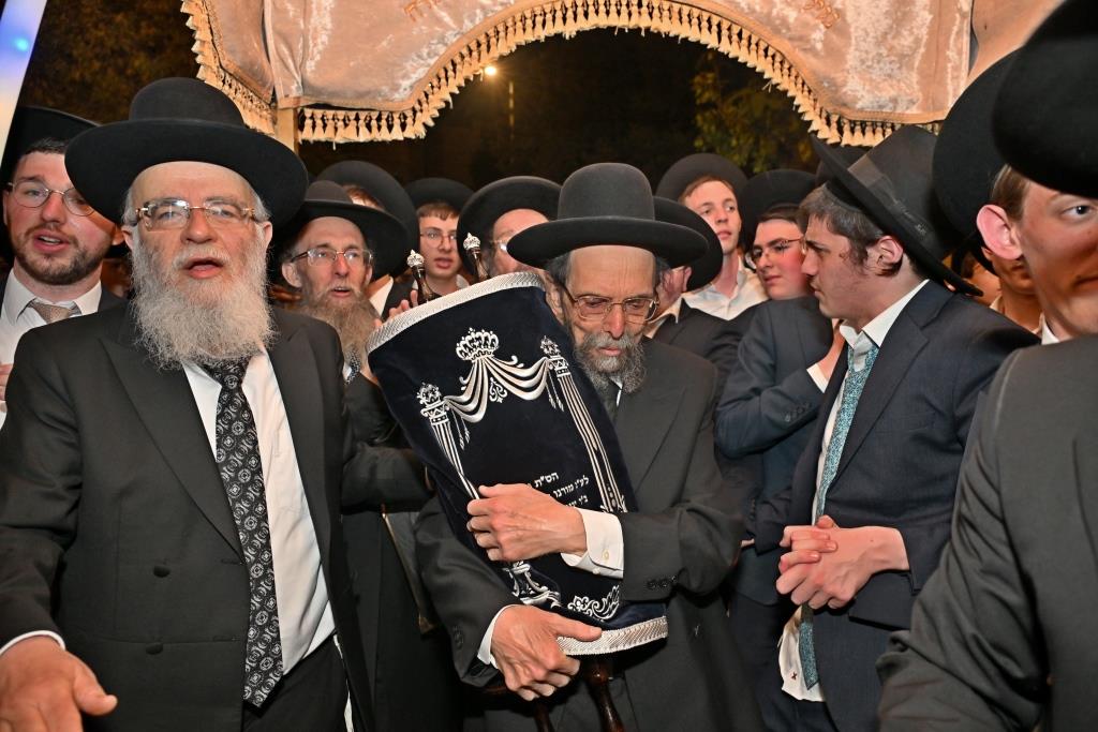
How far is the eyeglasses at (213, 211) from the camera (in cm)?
99.2
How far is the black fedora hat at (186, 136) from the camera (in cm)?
105.9
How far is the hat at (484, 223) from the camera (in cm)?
184.5
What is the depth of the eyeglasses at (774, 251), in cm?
170.2
